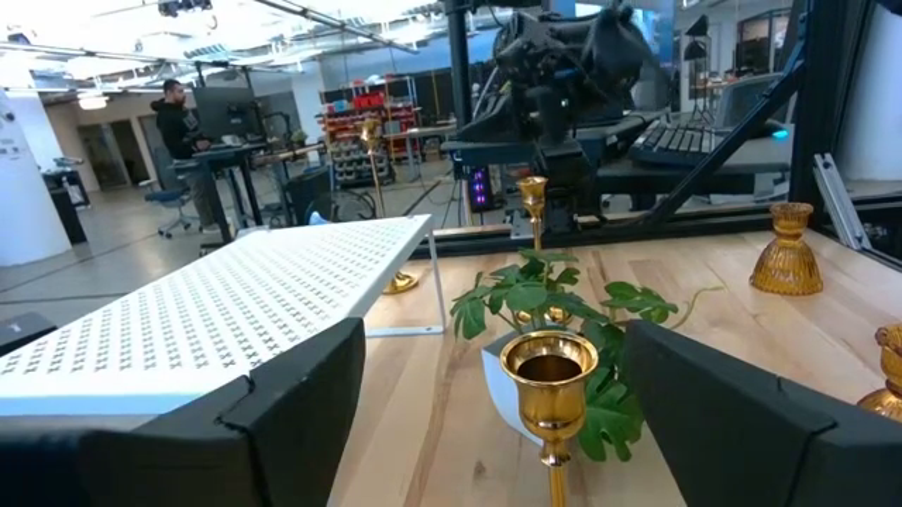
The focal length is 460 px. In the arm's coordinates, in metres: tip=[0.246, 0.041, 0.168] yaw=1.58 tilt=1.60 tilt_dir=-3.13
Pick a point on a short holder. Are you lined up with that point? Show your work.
Short holder: at (550, 380)
Spot straight below the gripper: below the image
Offset right in the image ≈ 0.016 m
Offset up in the image ≈ 0.041 m
Image right, in the arm's axes = (cos(yaw), sin(yaw)) = (cos(1.58), sin(1.58)) = (-0.009, 1.000)
Image up, in the arm's axes = (-sin(yaw), cos(yaw)) = (-1.000, -0.009)
Move = offset right * image right + offset up * image up = 0.016 * (-0.009, 1.000) + 0.041 * (-1.000, -0.009) = (-0.041, 0.016) m
New position = tip + move = (0.246, 0.041) + (-0.041, 0.016) = (0.205, 0.057) m
Distance to move = sqrt((-0.041)^2 + 0.016^2) = 0.044 m
Lined up (within 0.02 m)? 0.044 >= 0.02, so no
